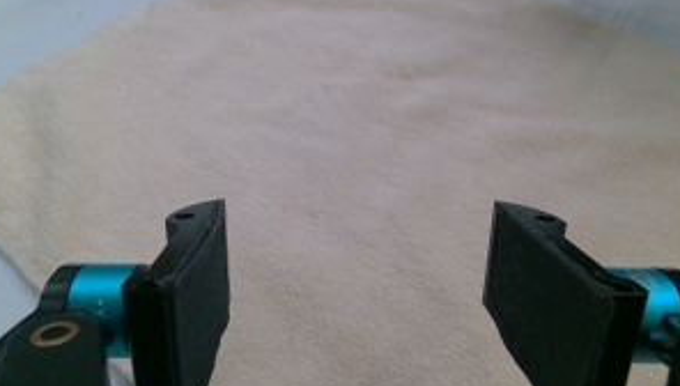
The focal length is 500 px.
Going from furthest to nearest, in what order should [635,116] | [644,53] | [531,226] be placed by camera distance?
[644,53]
[635,116]
[531,226]

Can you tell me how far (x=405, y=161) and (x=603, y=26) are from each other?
0.657 ft

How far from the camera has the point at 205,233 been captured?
91mm

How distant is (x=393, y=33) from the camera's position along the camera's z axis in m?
0.317

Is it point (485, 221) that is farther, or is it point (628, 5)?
point (628, 5)

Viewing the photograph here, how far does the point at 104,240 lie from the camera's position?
7.94 inches

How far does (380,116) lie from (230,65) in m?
0.090

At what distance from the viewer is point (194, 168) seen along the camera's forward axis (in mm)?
231

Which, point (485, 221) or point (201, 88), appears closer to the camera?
point (485, 221)

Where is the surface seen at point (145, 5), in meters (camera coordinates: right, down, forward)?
(-0.123, -0.118, 0.312)

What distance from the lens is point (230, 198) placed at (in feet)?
0.728

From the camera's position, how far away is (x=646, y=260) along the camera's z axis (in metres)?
0.227

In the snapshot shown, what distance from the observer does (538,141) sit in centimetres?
26.8

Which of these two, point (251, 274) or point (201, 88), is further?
point (201, 88)

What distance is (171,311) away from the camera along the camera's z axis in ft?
0.231

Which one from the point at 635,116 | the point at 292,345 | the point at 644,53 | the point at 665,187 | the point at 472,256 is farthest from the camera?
the point at 644,53

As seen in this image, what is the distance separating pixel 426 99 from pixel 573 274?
8.27 inches

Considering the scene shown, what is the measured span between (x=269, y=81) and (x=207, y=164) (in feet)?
0.223

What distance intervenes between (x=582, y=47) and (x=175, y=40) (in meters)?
0.254

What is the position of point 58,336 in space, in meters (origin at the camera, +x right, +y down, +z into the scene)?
(-0.038, 0.019, 0.063)

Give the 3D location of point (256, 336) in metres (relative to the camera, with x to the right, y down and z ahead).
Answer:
(-0.032, 0.054, 0.183)

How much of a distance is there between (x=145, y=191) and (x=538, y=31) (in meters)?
0.267

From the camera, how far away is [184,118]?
25.1cm
